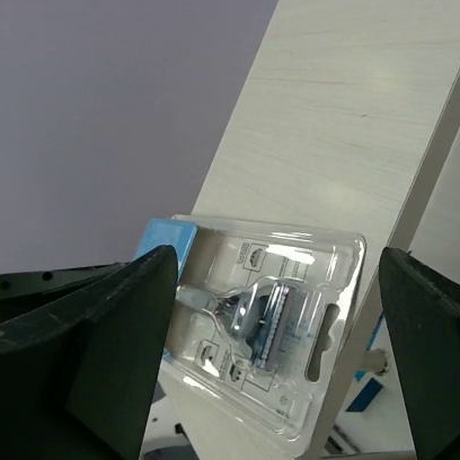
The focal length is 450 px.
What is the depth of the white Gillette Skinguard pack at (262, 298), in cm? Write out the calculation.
True span ≈ 11.0 cm
Edge pixels: (248, 425), (271, 224)
Span in pixels = √((271 - 248)² + (425 - 224)²) = 202 px
Distance = focal length · true span / span in pixels = 450 · 11.0 / 202 = 24.5 cm
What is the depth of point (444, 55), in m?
0.21
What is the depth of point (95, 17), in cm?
74.0
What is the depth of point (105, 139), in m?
0.79
